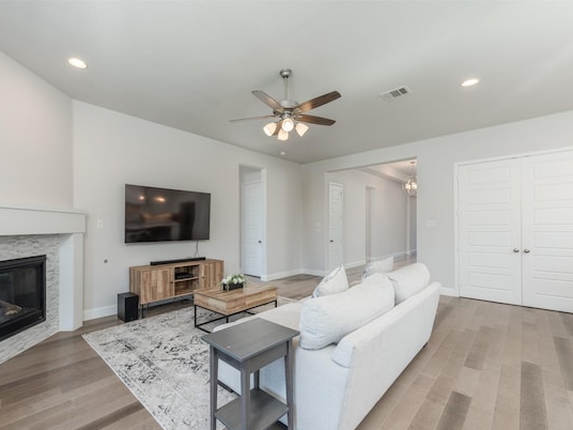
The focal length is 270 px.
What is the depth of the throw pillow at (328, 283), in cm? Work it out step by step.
Edge pixels: (311, 294), (349, 283)
True size ≈ 29.9 cm
Apparent size = √((349 - 311)² + (294 - 283)²) = 40 px
Distance = focal length · true size / apparent size = 270 · 29.9 / 40 = 201.8 cm
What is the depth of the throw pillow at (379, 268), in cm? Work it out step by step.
Edge pixels: (362, 279), (393, 257)
True size ≈ 40.7 cm
Apparent size = √((393 - 362)² + (279 - 257)²) = 38 px
Distance = focal length · true size / apparent size = 270 · 40.7 / 38 = 289.2 cm
